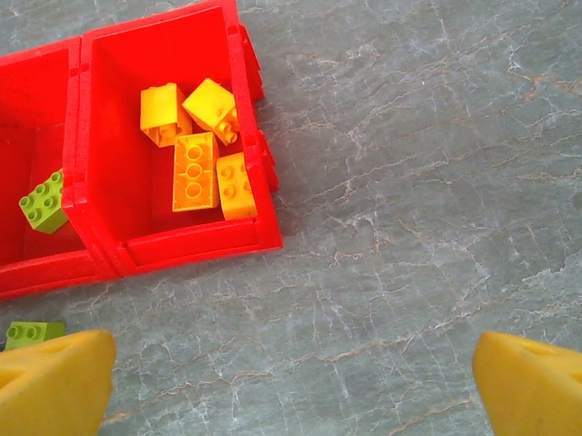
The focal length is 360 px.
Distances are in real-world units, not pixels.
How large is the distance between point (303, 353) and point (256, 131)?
0.156 meters

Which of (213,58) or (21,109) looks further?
(21,109)

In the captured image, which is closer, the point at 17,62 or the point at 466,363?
the point at 466,363

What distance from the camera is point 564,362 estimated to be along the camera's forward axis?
73mm

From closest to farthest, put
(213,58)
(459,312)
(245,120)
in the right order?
1. (245,120)
2. (459,312)
3. (213,58)

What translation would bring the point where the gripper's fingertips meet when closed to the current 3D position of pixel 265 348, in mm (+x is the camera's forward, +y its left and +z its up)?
(162, 21, -61)

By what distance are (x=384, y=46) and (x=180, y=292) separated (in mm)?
271

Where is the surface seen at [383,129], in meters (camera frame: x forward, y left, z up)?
(0.290, -0.072, 0.070)

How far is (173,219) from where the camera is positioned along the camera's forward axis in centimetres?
29.1

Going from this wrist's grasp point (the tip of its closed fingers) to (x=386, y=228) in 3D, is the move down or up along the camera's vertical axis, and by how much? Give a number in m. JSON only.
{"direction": "up", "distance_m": 0.025}

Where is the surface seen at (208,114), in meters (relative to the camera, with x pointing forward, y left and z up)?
(0.280, 0.068, 0.079)

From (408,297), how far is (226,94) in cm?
20.6

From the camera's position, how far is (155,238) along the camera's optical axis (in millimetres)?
240

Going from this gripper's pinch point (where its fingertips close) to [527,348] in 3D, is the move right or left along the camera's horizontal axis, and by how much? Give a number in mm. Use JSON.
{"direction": "right", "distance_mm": 53}

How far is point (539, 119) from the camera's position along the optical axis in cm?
27.2

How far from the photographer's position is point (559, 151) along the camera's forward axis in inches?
10.32

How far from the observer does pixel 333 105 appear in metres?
0.304

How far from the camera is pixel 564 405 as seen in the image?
0.065 m

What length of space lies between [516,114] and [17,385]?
1.073 ft

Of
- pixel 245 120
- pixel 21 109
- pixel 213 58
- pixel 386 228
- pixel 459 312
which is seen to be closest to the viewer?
pixel 245 120

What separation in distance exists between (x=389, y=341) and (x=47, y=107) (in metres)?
0.350

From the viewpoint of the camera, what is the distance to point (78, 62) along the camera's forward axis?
0.844 ft

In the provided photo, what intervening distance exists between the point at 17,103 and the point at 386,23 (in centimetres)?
33.3

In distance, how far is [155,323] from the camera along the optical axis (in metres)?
0.273

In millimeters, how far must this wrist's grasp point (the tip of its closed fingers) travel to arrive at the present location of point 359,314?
168

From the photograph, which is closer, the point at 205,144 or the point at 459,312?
the point at 459,312

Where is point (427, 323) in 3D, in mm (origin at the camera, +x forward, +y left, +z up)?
(243, -91, -75)
